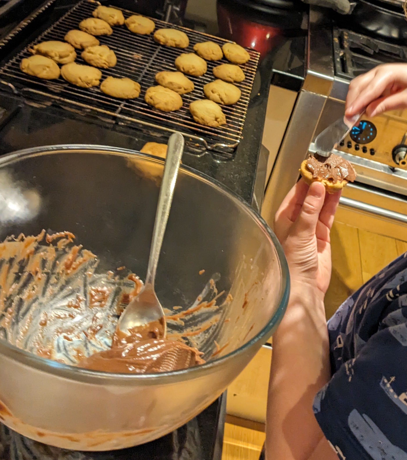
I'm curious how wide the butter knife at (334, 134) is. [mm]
It's about 22 millimetres across.

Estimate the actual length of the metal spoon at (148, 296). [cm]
It's about 16.2 centimetres long.

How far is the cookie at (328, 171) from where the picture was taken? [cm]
It's 74.7 centimetres away.

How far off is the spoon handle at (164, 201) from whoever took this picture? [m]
The spoon handle at (164, 201) sits about 0.494 metres away.

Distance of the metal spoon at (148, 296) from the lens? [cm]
50.2 centimetres from the camera.

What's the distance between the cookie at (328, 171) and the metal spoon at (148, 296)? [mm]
I'd say 332 millimetres.

